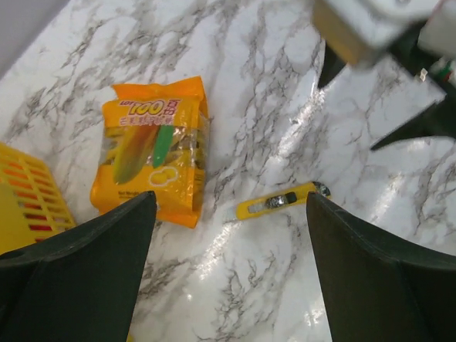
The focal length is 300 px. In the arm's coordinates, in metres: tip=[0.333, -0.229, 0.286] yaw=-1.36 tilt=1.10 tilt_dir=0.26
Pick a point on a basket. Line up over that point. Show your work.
Basket: at (30, 208)
Going straight down, the gripper lands at: (258, 218)
Offset right in the picture ≈ -0.255 m
Offset up in the picture ≈ 0.008 m
Picture right, in the arm's axes = (cos(yaw), sin(yaw)) = (cos(-1.36), sin(-1.36)) = (0.209, -0.978)
Picture up, in the arm's axes = (-sin(yaw), cos(yaw)) = (0.978, 0.209)
Move = offset right · picture right + offset up · picture up = -0.255 · (0.209, -0.978) + 0.008 · (0.978, 0.209) = (-0.045, 0.251) m
New position = tip + move = (0.333, -0.229) + (-0.045, 0.251) = (0.288, 0.022) m
Distance to move = √((-0.045)² + 0.251²) = 0.255 m
Lined up to begin with (within 0.02 m)? 0.255 ≥ 0.02, so no
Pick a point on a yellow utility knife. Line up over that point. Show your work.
Yellow utility knife: at (251, 208)
Going straight down, the gripper lands at: (258, 218)
Offset right in the picture ≈ -0.008 m
Offset up in the picture ≈ 0.013 m
Picture right, in the arm's axes = (cos(yaw), sin(yaw)) = (cos(-1.36), sin(-1.36)) = (0.209, -0.978)
Picture up, in the arm's axes = (-sin(yaw), cos(yaw)) = (0.978, 0.209)
Move = offset right · picture right + offset up · picture up = -0.008 · (0.209, -0.978) + 0.013 · (0.978, 0.209) = (0.011, 0.011) m
New position = tip + move = (0.333, -0.229) + (0.011, 0.011) = (0.344, -0.218) m
Distance to move = √(0.011² + 0.011²) = 0.016 m
Lined up to begin with (within 0.02 m)? 0.016 < 0.02, so yes
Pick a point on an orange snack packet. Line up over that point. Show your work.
Orange snack packet: at (157, 125)
Going straight down, the gripper lands at: (258, 218)
Offset right in the picture ≈ -0.118 m
Offset up in the picture ≈ 0.110 m
Picture right, in the arm's axes = (cos(yaw), sin(yaw)) = (cos(-1.36), sin(-1.36)) = (0.209, -0.978)
Picture up, in the arm's axes = (-sin(yaw), cos(yaw)) = (0.978, 0.209)
Move = offset right · picture right + offset up · picture up = -0.118 · (0.209, -0.978) + 0.110 · (0.978, 0.209) = (0.083, 0.138) m
New position = tip + move = (0.333, -0.229) + (0.083, 0.138) = (0.416, -0.091) m
Distance to move = √(0.083² + 0.138²) = 0.161 m
Lined up to begin with (within 0.02 m)? 0.161 ≥ 0.02, so no
